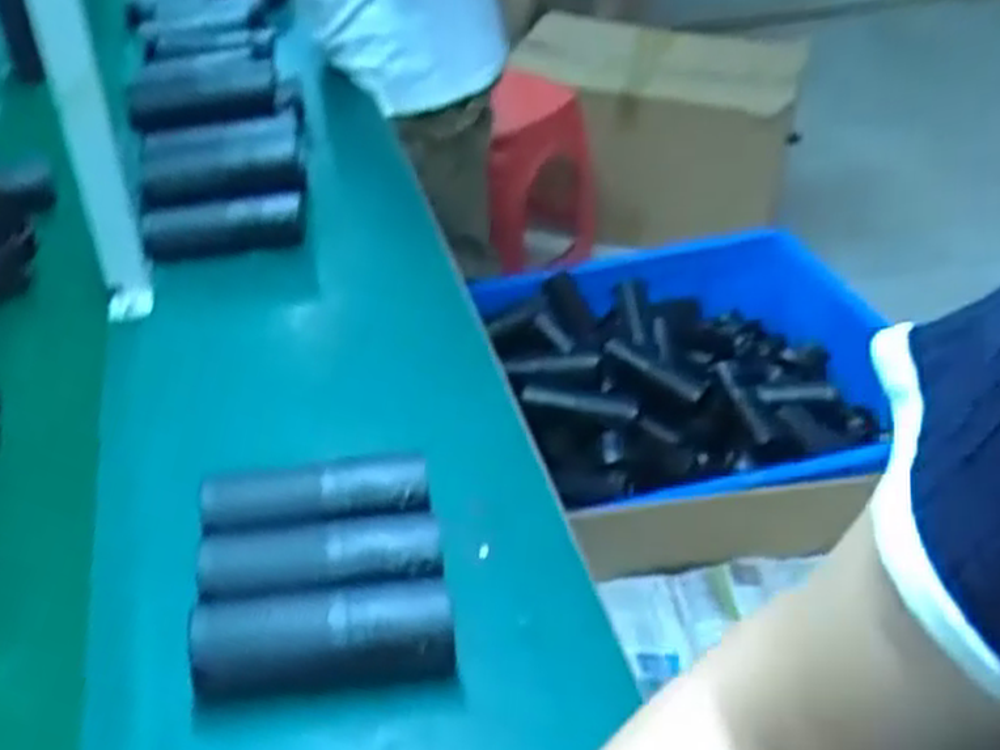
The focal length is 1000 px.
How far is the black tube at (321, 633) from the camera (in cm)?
62.8
